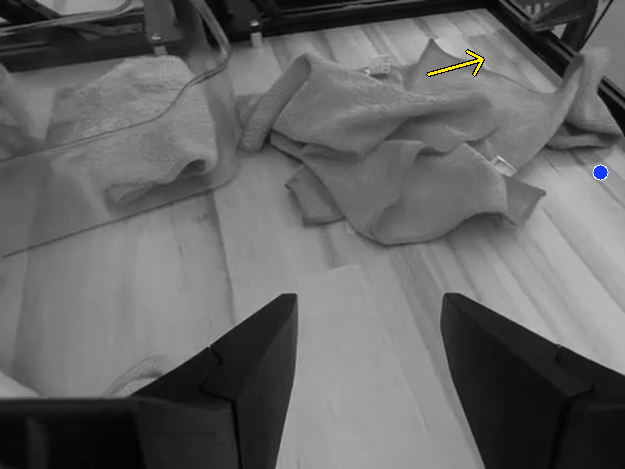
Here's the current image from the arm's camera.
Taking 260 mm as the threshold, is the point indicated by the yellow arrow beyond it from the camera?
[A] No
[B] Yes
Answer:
[B]
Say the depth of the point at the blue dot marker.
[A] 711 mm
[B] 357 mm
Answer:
[B]
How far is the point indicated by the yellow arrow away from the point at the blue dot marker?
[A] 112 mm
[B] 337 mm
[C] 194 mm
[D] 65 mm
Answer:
[C]
